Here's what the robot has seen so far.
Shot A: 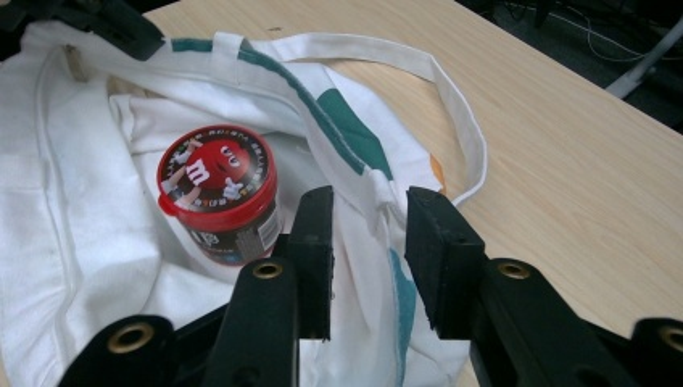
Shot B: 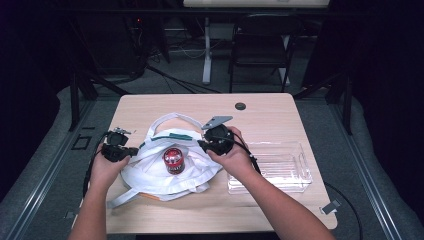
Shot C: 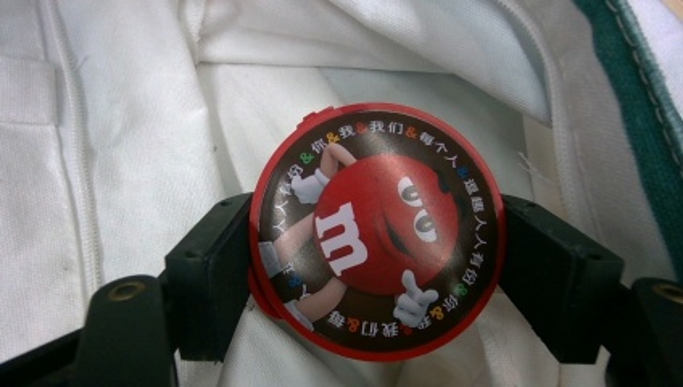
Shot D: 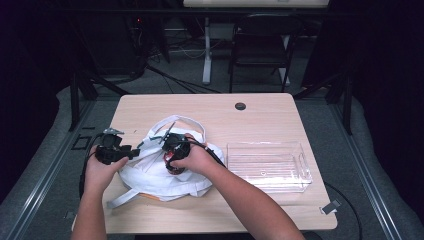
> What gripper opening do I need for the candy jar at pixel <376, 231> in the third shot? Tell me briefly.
5.5 cm
